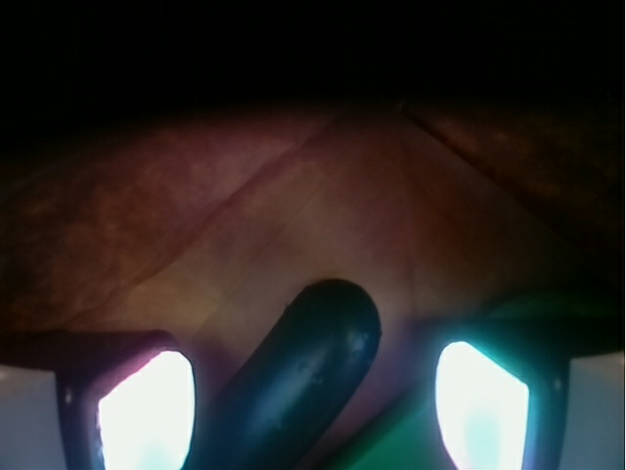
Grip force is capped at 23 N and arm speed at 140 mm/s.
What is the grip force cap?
The grip force is capped at 23 N.
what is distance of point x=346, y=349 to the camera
Approx. 76 mm.
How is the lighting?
Very dim, with overexposed bright spots.
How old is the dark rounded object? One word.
Unknown
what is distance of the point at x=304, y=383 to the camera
Approx. 76 mm.
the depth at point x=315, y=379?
Approx. 76 mm.
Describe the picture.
A dark, elongated object with a rounded end lies on a dim brownish surface between two brightly glowing gripper tips, with something green at the lower right.
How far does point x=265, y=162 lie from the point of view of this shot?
Approx. 95 mm.
